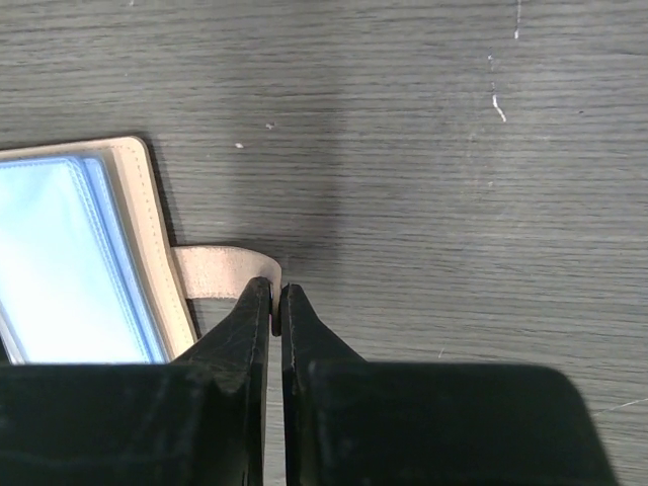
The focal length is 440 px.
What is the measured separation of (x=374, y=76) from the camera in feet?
0.42

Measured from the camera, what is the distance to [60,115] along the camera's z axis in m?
0.14

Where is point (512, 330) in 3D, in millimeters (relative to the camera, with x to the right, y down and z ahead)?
(67, 31, 161)

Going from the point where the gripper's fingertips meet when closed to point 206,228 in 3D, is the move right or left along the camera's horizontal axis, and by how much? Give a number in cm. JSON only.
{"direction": "left", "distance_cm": 2.5}

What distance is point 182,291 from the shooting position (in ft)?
0.53

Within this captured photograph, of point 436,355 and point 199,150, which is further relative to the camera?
point 436,355

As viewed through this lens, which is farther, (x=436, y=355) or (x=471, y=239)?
(x=436, y=355)

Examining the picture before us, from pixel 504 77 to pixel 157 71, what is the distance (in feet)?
0.33

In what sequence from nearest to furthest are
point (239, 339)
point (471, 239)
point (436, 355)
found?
point (239, 339) < point (471, 239) < point (436, 355)

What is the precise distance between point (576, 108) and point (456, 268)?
0.06 m

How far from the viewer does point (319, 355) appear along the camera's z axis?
85 millimetres

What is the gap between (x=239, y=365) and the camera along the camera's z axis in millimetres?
78

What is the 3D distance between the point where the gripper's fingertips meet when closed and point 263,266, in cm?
1.3

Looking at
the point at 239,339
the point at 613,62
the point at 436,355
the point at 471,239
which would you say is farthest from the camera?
the point at 436,355

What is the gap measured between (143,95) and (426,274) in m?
0.11

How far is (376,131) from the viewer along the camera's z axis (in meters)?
0.14

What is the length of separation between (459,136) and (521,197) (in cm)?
2.8

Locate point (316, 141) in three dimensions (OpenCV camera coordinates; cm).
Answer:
(-0.3, -3.2, 13.7)

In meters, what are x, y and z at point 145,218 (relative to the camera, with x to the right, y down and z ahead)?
(-0.062, -0.009, 0.147)

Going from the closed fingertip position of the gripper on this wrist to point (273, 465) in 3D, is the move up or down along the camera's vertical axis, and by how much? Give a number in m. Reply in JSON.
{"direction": "down", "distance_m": 0.087}

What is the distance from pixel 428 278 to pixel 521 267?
1.18 inches

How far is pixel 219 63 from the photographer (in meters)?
0.13

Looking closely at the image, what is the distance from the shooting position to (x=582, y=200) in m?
0.14

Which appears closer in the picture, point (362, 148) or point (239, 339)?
point (239, 339)

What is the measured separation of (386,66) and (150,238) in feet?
0.31

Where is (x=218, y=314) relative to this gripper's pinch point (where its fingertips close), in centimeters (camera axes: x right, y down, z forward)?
(-2.5, 1.0, 1.9)

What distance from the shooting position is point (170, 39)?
4.99 inches
